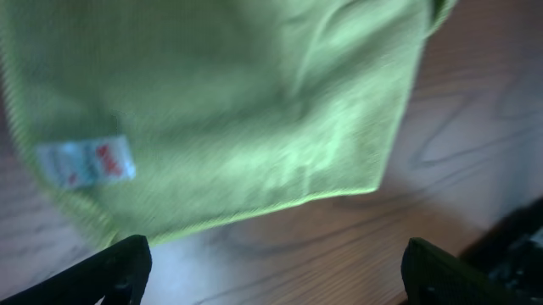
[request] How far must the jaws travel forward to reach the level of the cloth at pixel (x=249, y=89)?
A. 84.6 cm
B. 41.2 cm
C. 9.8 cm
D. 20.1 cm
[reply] C. 9.8 cm
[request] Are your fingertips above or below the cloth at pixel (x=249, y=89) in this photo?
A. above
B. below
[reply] B. below
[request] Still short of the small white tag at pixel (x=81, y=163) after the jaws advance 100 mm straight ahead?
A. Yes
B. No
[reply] B. No
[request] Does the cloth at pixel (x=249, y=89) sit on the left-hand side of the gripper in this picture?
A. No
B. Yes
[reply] B. Yes
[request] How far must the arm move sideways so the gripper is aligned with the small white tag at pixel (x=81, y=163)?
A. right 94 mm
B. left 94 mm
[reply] B. left 94 mm
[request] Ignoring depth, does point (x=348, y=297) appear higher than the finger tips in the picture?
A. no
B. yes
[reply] A. no
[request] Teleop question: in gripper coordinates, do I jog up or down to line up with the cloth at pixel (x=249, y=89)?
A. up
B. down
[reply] A. up
